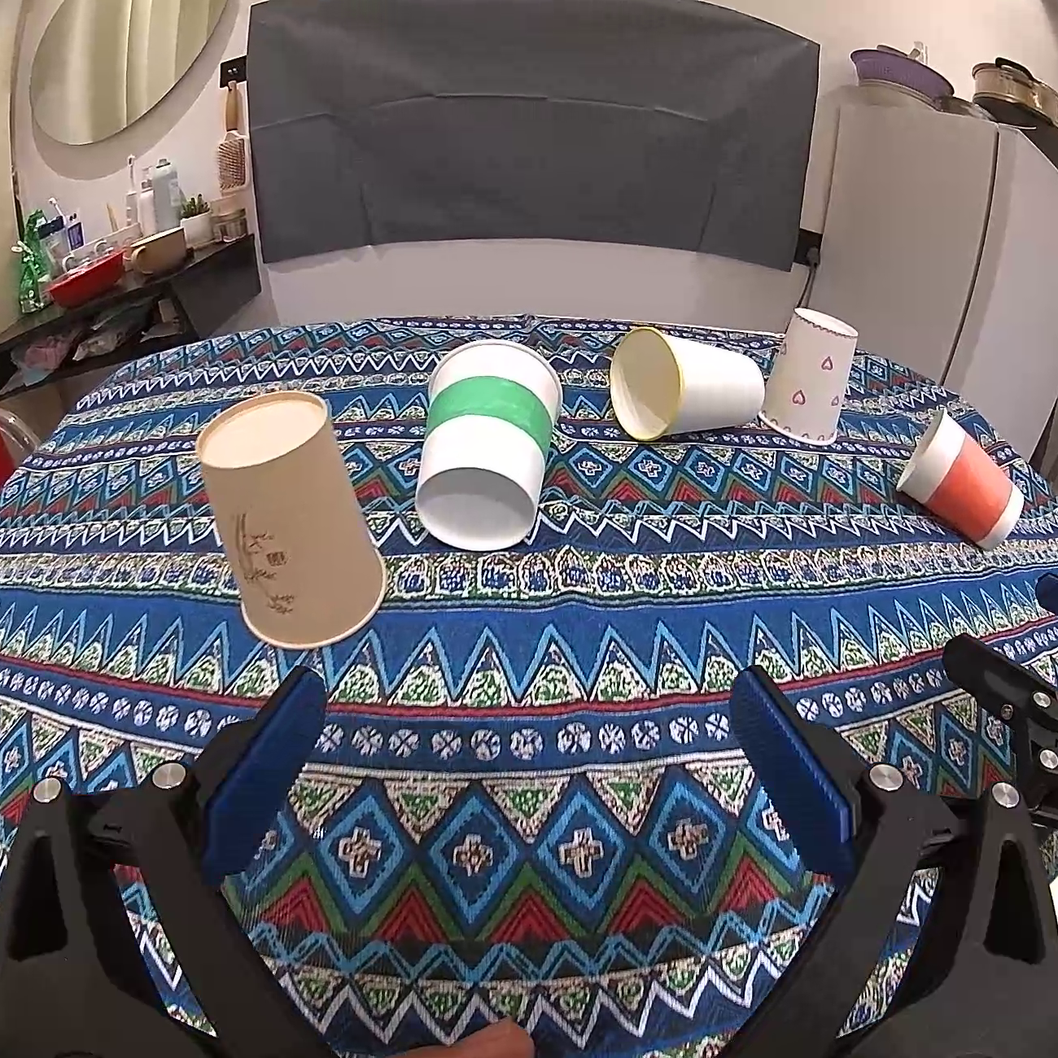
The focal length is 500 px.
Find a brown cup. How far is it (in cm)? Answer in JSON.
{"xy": [289, 519], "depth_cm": 16.2}
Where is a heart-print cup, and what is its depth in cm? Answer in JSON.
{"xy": [813, 361], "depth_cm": 30.5}
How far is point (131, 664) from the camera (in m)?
0.172
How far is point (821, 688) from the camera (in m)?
0.183
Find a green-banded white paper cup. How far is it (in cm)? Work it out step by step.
Pixel: (492, 395)
Endpoints: (426, 431), (546, 459)
Size in the image = √((546 − 426)² + (459 − 431)²) = 123 px
Real size ≈ 5.5 cm
Distance from the camera = focal length × real size / size in the image = 500 × 5.5 / 123 = 22.4 cm
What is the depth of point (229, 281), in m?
0.728
